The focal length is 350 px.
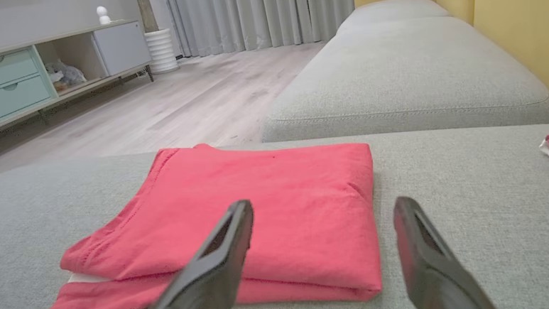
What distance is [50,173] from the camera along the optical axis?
0.527 metres

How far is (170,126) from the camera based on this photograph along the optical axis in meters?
1.888

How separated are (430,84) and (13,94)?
7.296 ft

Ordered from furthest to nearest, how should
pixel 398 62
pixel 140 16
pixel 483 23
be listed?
pixel 140 16 > pixel 483 23 > pixel 398 62

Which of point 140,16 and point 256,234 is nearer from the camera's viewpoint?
point 256,234

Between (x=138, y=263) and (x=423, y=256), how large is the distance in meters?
0.207

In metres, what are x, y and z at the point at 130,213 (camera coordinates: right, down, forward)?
(-0.119, 0.050, 0.305)

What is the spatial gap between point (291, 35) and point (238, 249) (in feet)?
12.534

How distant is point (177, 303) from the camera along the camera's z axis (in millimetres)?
73

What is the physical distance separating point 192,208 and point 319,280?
0.385 ft

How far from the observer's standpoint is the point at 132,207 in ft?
1.026

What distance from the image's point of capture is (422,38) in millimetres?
962

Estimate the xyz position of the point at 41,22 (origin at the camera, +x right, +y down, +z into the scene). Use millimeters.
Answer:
(-1581, -897, 2626)

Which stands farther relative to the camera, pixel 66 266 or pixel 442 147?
pixel 442 147

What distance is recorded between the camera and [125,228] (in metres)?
0.273

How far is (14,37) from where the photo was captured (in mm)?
2438

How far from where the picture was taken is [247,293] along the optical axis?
20.8 centimetres

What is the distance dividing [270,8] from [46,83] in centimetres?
219.1

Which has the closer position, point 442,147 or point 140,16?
point 442,147

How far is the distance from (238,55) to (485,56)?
3.229m

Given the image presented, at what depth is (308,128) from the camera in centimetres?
64.6

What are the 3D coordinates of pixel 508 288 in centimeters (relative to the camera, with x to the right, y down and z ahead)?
(13.3, 7.6, 17.9)

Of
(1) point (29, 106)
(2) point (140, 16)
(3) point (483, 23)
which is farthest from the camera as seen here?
(2) point (140, 16)
